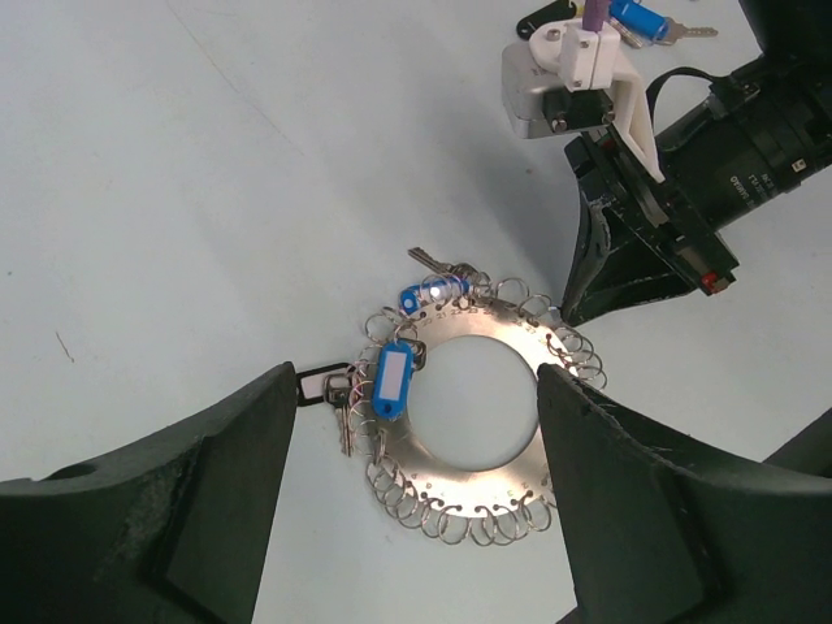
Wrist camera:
The blue-tagged key at (394, 376) has a depth from the camera of 31.5 cm.
The real-world length of the blue-tagged key at (394, 376) comes to approximately 4.8 cm.
A grasp on the blue-tagged key at (394, 376) requires a jaw opening of about 2.1 cm.
Measured point to point, the blue-tagged key at (394, 376) and the small silver key at (677, 31) are 34.3 cm apart.
